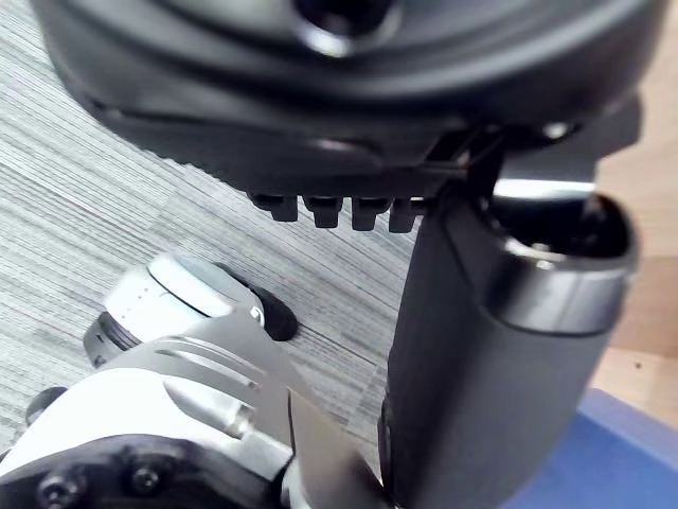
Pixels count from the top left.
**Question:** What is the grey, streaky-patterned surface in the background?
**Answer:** A carpet floor

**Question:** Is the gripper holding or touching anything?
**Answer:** No, nothing can be seen held in the gripper.

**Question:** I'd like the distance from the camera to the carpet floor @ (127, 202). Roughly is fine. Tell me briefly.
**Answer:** 513 mm from the camera.

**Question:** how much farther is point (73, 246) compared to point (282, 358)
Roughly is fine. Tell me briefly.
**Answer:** 344 mm, approximately.

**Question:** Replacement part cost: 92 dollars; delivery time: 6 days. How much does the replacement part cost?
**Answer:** The replacement part costs 92 dollars.

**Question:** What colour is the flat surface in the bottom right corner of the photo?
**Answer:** Blue

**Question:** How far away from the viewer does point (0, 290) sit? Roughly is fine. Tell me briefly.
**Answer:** 465 mm or so.

